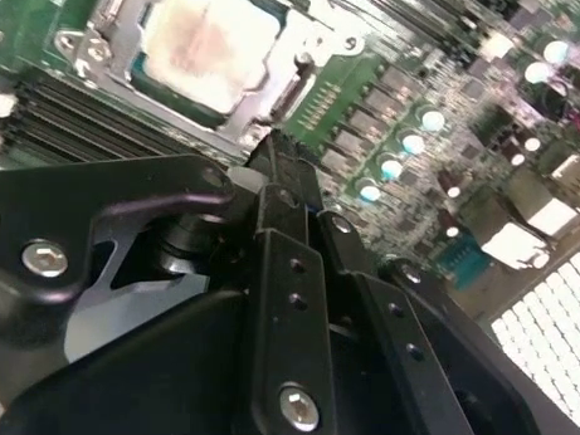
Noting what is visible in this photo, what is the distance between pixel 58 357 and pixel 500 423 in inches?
2.96

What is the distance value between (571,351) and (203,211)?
0.16 m

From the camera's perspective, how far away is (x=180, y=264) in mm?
108

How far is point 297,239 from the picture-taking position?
10.6 centimetres

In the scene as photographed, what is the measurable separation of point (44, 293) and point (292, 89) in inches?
5.85

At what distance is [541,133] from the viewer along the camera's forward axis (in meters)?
0.22

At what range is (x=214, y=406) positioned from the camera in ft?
0.22

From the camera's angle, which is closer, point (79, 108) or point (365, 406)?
point (365, 406)

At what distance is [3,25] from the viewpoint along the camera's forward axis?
17.7cm

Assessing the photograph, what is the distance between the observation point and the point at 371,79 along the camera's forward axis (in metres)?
0.20

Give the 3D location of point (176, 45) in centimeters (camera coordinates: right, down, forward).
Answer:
(-4.2, -6.3, 17.8)

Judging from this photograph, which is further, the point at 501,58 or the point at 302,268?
the point at 501,58

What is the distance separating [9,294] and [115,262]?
3.1 centimetres

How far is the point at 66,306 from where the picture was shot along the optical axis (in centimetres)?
6.7

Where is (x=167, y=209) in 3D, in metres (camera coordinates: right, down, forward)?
(-0.024, -0.002, 0.096)

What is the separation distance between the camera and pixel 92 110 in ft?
0.64

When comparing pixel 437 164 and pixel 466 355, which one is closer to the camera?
pixel 466 355

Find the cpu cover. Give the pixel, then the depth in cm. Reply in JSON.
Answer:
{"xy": [113, 3], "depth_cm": 17.0}
